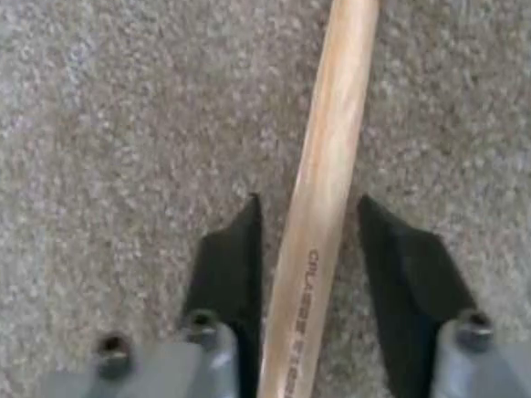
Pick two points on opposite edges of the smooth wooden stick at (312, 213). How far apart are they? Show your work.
Physical size ≈ 1.8 cm
Edge pixels: (288, 209), (344, 219)
Size in pixels = √((344 - 288)² + (219 - 209)²) = 57 px
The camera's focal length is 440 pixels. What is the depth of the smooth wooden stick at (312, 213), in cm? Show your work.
Depth = focal length · physical size / size in pixels = 440 · 1.8 / 57 = 13.9 cm
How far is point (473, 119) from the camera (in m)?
0.14
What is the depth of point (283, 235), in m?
0.14
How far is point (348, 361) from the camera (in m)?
0.14
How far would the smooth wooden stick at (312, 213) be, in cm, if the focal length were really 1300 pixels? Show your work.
Depth = focal length · physical size / size in pixels = 1300 · 1.8 / 57 = 41.1 cm
